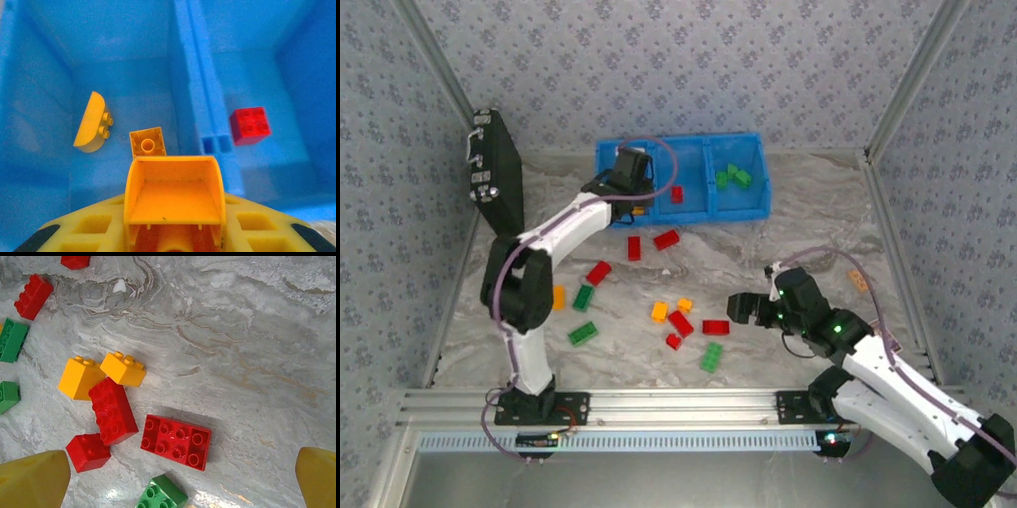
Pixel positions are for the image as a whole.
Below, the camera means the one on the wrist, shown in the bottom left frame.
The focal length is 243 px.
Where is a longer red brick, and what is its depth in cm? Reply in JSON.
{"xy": [112, 410], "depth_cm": 24.0}
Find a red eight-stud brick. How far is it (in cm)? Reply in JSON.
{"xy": [175, 441], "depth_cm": 20.4}
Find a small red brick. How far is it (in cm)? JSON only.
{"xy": [88, 452], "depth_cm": 23.9}
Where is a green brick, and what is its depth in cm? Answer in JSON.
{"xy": [159, 498], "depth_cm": 20.0}
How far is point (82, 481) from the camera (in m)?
0.272
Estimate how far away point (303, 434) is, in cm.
17.5
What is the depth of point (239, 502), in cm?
18.8
